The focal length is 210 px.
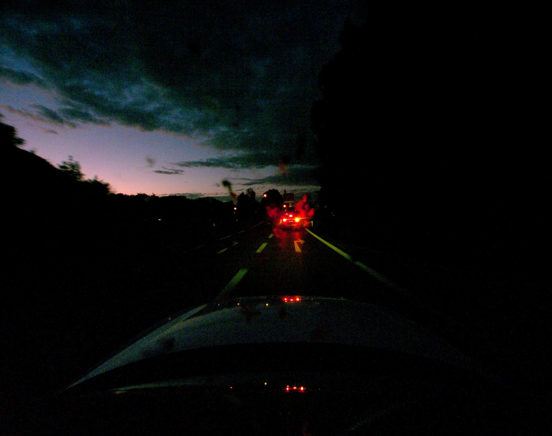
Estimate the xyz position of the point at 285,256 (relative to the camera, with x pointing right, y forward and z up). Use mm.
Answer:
(220, 7994, -1532)

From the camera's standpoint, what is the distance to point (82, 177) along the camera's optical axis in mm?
29910

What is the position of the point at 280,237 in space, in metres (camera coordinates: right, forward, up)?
(0.03, 15.06, -1.51)

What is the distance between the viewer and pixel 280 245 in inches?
431

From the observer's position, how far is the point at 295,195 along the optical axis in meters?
49.8

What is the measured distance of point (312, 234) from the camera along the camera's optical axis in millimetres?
16945

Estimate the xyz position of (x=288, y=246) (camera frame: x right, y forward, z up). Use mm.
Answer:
(431, 10693, -1516)

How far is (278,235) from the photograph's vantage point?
16.5 m

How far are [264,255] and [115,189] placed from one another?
39.0m

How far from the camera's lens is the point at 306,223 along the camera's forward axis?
33251mm

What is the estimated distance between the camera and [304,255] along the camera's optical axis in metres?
8.22

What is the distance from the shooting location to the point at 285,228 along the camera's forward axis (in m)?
23.6

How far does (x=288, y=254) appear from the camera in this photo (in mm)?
8515

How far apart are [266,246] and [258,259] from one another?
332cm

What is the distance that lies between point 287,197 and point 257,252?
4143cm
